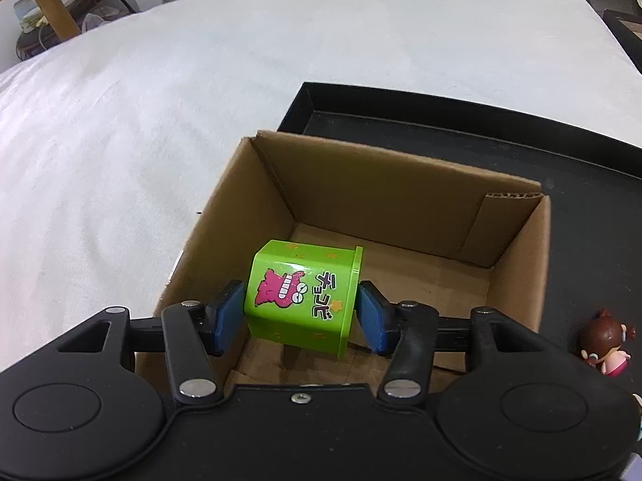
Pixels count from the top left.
How about the green box near (300,300), does it exceed 1.9 cm across? Yes or no?
Yes.
